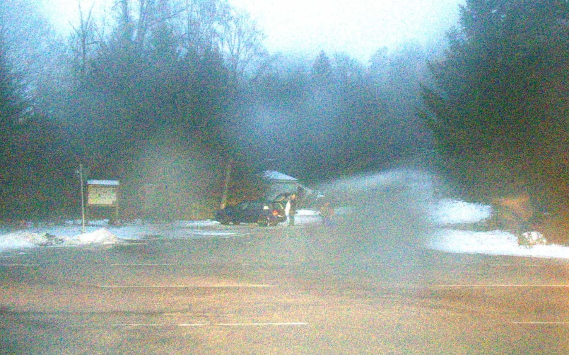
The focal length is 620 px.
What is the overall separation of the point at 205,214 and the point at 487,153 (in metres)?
18.7

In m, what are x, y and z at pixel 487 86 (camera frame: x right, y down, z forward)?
(11.59, -4.97, 35.22)

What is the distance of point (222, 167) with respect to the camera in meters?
43.0

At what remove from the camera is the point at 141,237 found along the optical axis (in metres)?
26.6

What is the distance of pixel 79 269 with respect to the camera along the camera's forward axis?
13345mm

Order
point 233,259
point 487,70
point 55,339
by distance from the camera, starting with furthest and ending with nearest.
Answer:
point 487,70, point 233,259, point 55,339

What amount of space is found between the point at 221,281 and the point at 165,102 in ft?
81.7

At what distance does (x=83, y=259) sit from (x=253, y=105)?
83.3 ft

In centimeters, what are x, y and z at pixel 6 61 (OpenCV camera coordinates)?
(-1161, -463, 2691)

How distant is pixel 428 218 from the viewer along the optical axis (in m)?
46.8

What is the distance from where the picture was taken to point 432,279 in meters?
11.6

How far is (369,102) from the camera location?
67386mm

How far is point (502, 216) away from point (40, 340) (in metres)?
36.5

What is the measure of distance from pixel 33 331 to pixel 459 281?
288 inches

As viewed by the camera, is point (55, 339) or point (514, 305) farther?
point (514, 305)

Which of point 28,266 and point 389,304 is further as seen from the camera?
point 28,266

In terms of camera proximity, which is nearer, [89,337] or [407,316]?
[89,337]

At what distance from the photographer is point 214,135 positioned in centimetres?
3668

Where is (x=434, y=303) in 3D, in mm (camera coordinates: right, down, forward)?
(2225, 1776, 9119)

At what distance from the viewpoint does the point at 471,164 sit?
34.2m

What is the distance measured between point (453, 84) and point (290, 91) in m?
10.4

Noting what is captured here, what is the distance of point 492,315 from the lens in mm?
8247

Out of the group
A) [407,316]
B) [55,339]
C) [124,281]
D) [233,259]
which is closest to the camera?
[55,339]
